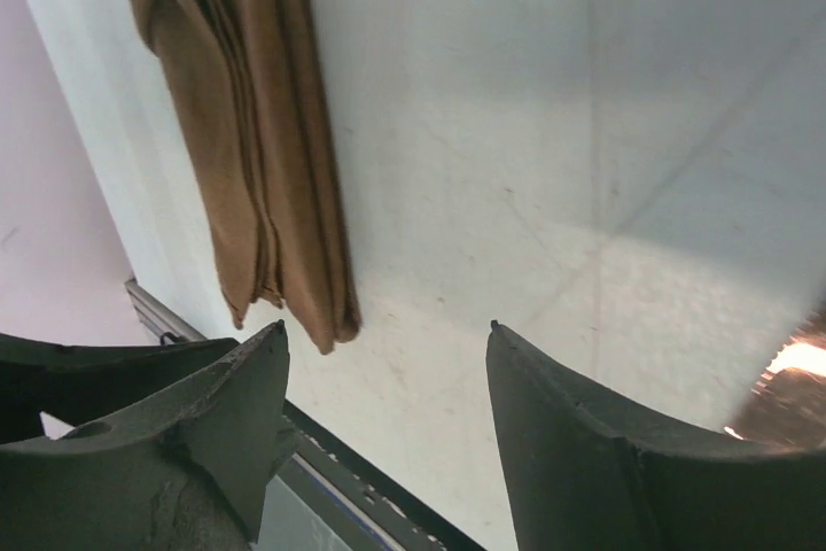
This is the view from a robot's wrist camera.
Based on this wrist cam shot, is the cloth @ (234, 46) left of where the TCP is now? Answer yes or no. yes
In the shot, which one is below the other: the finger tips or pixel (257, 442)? pixel (257, 442)
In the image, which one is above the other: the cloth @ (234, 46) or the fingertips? the cloth @ (234, 46)
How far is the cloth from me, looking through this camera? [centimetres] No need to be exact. 26
